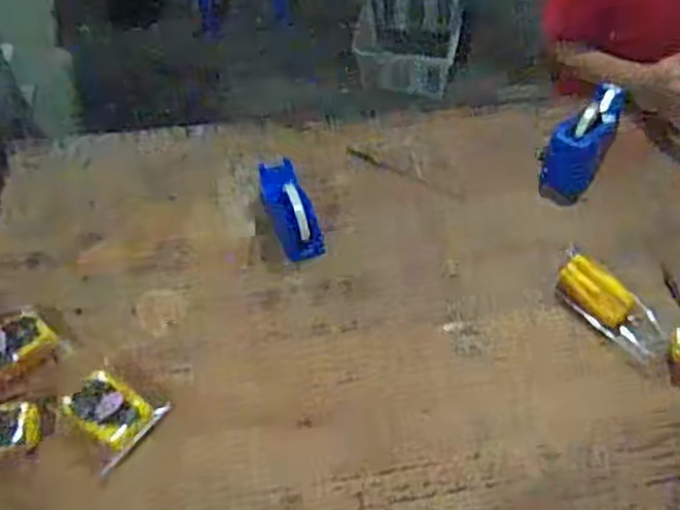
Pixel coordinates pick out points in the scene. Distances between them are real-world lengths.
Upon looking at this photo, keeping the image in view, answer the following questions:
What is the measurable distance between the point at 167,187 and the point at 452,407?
0.627 meters

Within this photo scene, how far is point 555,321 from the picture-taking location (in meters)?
1.117

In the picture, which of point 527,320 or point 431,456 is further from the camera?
point 527,320

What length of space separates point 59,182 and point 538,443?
89.2 centimetres

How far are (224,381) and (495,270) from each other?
0.458 m

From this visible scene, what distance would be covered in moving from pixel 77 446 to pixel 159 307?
24.0 centimetres

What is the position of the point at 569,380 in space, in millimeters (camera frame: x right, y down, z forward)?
(335, 184, 1052)

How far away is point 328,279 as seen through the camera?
120.8 centimetres

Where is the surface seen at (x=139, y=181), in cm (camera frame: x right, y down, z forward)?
(-33.7, -12.3, 132.9)

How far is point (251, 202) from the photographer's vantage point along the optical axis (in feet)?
4.260

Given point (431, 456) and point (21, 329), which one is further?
point (21, 329)

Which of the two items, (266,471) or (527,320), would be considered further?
(527,320)

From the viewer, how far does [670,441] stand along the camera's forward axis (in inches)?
38.46

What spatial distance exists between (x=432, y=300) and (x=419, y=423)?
0.201 meters

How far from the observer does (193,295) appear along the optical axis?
119.9cm

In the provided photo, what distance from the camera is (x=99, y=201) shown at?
1.307 m

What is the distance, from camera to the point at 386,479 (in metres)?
0.988

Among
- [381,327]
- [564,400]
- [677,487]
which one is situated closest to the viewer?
[677,487]

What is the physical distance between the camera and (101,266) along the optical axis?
1238 mm

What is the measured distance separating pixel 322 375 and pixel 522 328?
0.311 metres

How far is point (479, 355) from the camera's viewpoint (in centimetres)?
108.3

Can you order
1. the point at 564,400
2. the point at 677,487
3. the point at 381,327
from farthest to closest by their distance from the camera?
1. the point at 381,327
2. the point at 564,400
3. the point at 677,487

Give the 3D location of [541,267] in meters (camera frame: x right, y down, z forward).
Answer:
(0.334, 0.021, 1.209)
